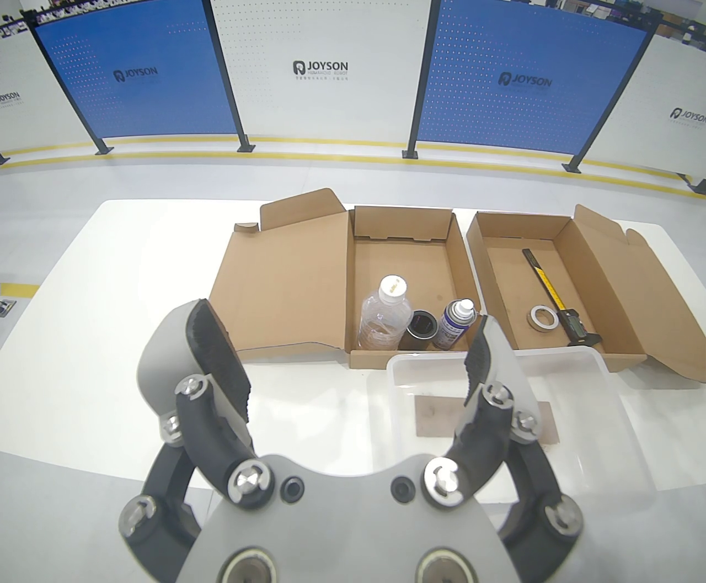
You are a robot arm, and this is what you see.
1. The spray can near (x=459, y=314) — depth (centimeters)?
That's 36.9 centimeters.
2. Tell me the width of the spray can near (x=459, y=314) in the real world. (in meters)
0.040 meters wide.
